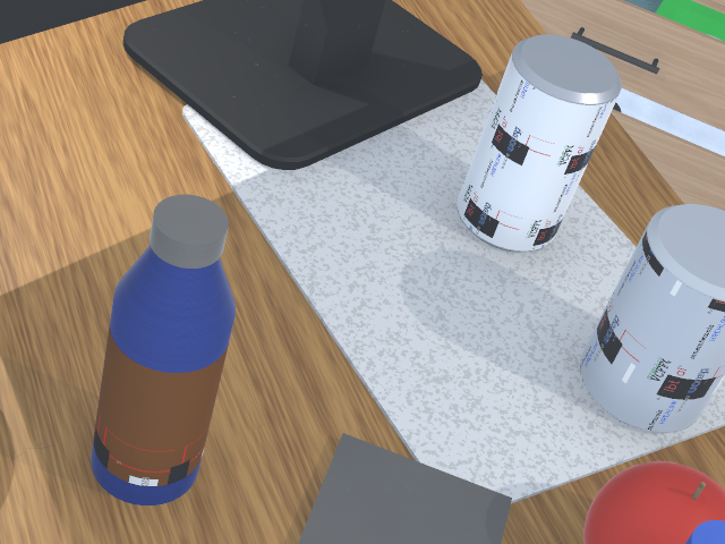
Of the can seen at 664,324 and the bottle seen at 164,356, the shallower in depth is the bottle.
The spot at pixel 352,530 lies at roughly 59 cm from the camera.
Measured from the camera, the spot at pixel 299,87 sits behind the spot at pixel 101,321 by 18 cm.
